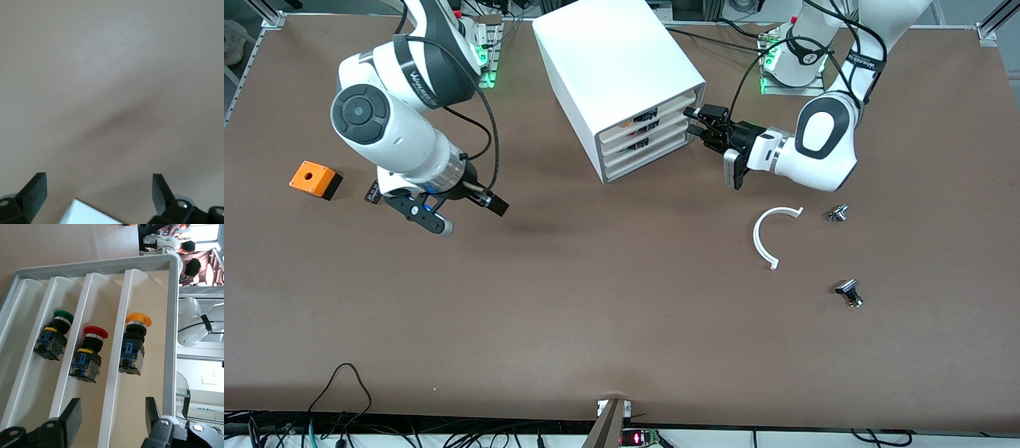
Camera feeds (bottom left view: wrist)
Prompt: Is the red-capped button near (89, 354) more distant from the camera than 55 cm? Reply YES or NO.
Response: NO

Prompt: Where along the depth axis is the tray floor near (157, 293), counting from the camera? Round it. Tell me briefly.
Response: The depth of the tray floor near (157, 293) is 27 cm.

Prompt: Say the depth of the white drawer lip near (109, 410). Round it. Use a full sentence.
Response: The camera is separated from the white drawer lip near (109, 410) by 19 cm.

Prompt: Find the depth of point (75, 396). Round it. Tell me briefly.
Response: Point (75, 396) lies at roughly 25 cm from the camera.

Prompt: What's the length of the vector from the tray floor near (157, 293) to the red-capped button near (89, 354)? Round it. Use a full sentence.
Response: The segment joining the tray floor near (157, 293) and the red-capped button near (89, 354) has a length of 14 cm.

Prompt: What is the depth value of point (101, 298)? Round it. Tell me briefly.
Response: Point (101, 298) appears at a camera distance of 32 cm.

